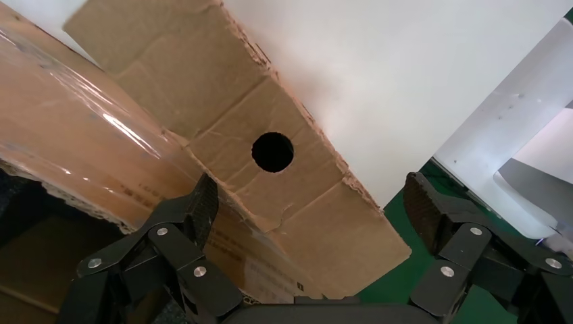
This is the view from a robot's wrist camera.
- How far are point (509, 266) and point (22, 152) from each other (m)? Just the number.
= 0.235
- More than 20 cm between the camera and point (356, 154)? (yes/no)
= yes
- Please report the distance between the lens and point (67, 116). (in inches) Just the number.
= 8.3
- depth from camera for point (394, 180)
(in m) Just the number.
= 0.399
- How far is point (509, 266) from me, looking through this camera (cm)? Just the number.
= 9.6
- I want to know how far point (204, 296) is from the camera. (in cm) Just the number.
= 7.8
